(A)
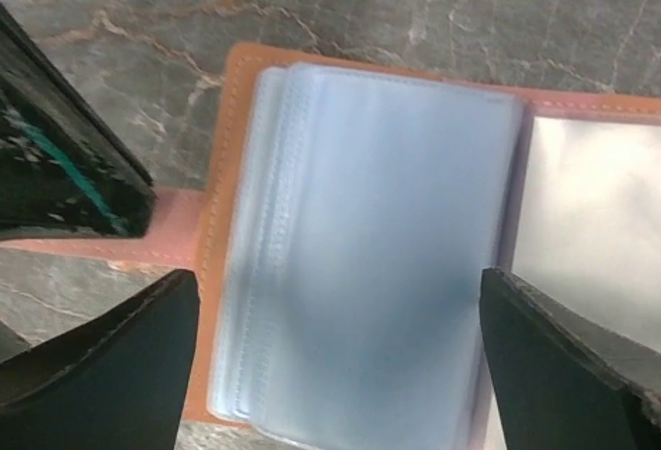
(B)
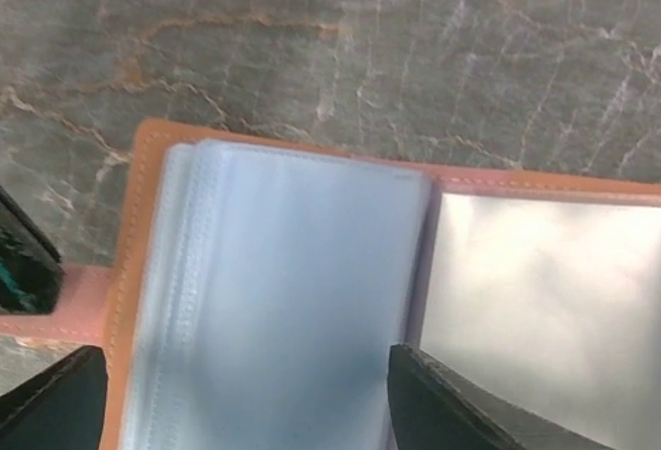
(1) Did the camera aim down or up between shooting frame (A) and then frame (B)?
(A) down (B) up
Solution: B
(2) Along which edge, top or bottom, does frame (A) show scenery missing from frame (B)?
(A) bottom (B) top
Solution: A
